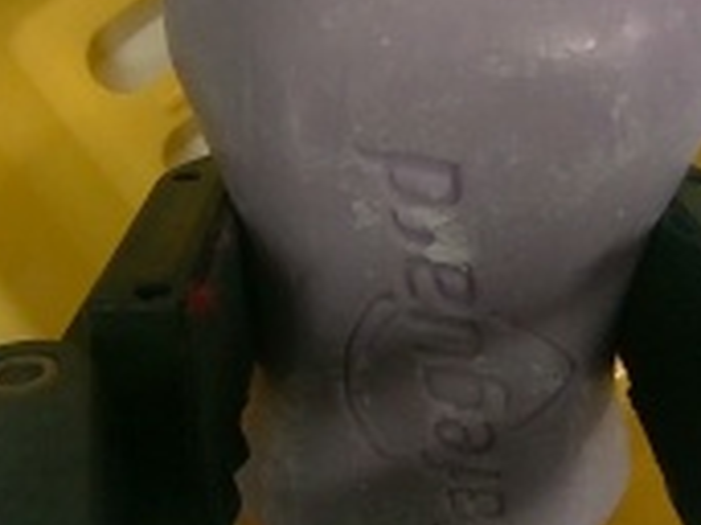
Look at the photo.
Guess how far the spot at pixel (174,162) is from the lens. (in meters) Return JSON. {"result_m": 0.128}
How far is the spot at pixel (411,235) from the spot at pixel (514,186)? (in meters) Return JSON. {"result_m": 0.009}
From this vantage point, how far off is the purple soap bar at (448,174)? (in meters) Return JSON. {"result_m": 0.068}
